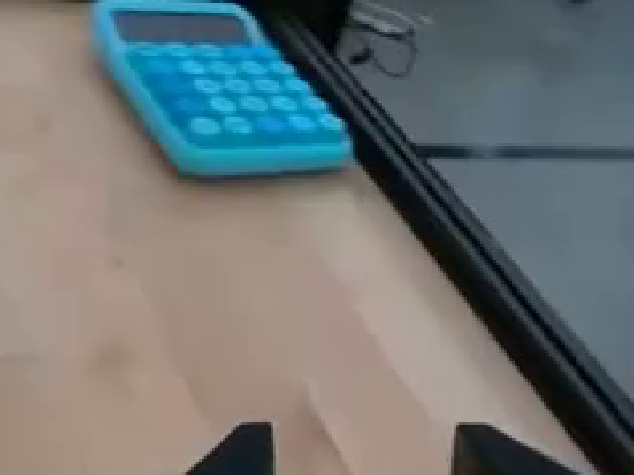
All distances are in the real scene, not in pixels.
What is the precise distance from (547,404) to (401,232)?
125mm

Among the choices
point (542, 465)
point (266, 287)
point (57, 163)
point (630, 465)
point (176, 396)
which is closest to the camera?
point (542, 465)

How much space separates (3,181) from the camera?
39.7 cm

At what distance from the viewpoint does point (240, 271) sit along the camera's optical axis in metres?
0.397

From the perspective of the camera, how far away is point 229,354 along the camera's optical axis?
0.353 m

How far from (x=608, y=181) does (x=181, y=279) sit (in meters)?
2.365

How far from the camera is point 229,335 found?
36.1cm

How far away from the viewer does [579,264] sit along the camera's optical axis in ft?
7.010

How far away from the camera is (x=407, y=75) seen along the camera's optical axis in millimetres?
2741

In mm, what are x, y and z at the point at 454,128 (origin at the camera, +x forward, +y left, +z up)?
(2528, -392, 307)

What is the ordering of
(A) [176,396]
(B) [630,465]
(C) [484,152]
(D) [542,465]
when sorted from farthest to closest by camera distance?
(C) [484,152], (B) [630,465], (A) [176,396], (D) [542,465]

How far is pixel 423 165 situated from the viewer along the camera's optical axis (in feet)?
1.602

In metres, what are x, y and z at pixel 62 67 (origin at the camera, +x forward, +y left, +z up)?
(0.494, 0.146, 0.096)

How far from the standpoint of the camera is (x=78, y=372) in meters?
0.320

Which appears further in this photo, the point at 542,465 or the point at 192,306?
the point at 192,306

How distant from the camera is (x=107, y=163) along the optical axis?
1.419 ft

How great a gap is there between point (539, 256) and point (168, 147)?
1791 mm

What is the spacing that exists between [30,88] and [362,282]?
21.0cm

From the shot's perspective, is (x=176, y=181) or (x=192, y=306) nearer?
(x=192, y=306)

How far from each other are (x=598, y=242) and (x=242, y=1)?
5.994ft

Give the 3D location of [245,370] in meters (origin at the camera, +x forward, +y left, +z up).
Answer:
(0.348, 0.030, -0.055)

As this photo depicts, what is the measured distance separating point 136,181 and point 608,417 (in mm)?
246

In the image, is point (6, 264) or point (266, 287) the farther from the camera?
point (266, 287)
